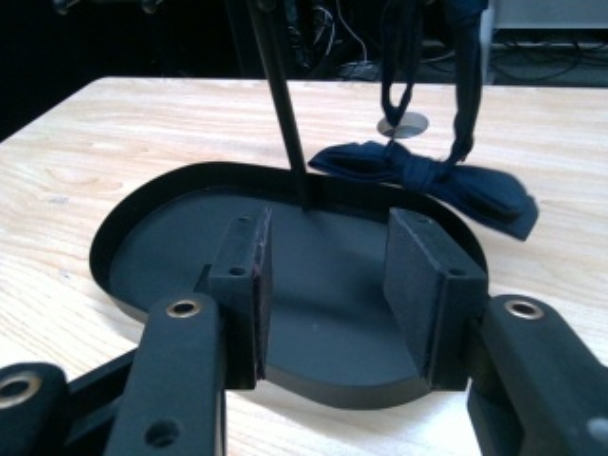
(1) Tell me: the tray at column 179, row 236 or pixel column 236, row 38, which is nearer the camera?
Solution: The tray at column 179, row 236.
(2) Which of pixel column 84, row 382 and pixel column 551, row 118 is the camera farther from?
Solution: Pixel column 551, row 118.
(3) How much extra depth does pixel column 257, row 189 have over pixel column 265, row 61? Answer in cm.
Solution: About 11.8 cm.
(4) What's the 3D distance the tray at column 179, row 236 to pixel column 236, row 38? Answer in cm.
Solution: About 123.6 cm.
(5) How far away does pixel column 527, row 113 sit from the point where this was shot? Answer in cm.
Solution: About 38.2 cm.
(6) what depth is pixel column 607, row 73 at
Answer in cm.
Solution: About 147.9 cm.
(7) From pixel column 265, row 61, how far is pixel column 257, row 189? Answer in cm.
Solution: About 13.6 cm.
